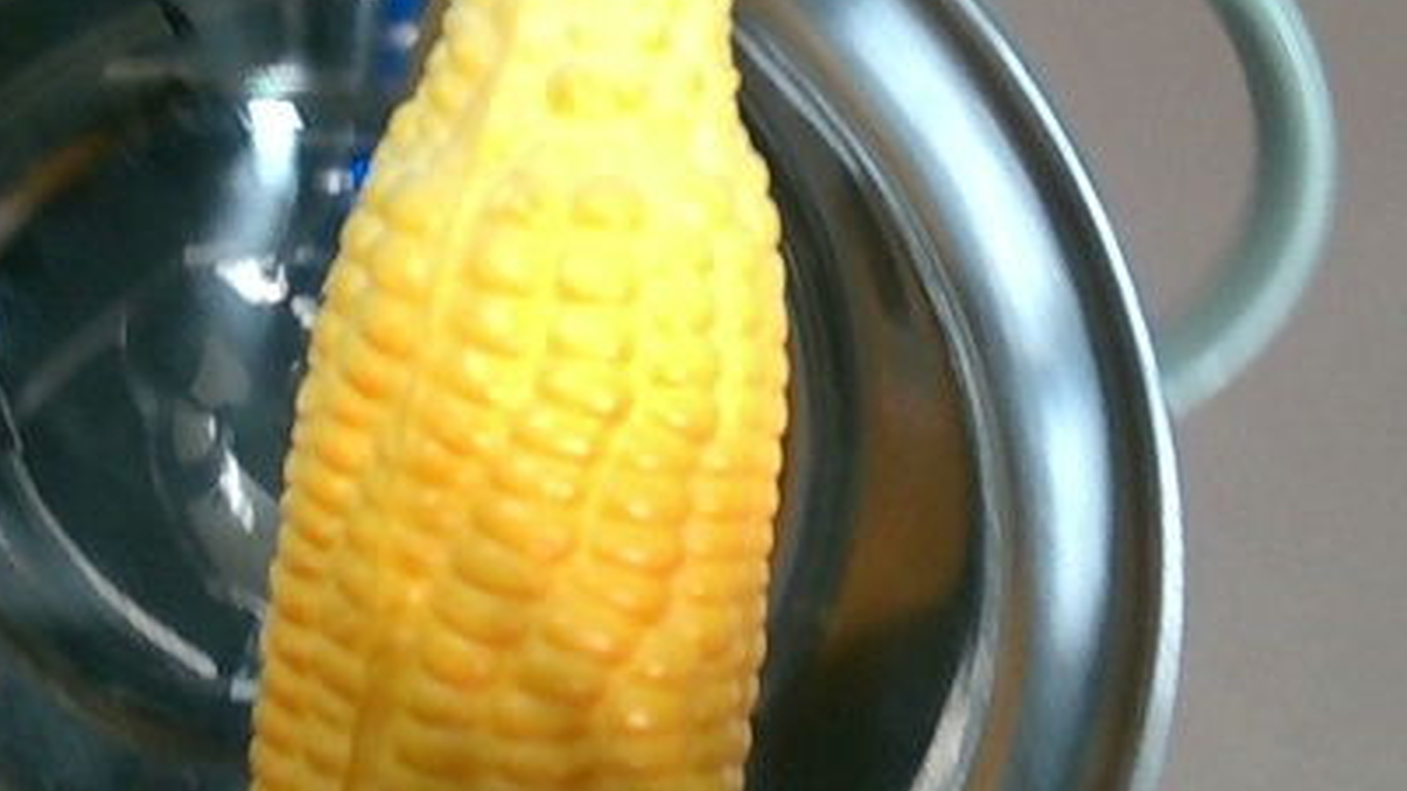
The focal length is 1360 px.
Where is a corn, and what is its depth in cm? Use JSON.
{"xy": [540, 428], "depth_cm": 10.5}
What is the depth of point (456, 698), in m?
0.107
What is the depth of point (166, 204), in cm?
24.2
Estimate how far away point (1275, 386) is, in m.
0.312
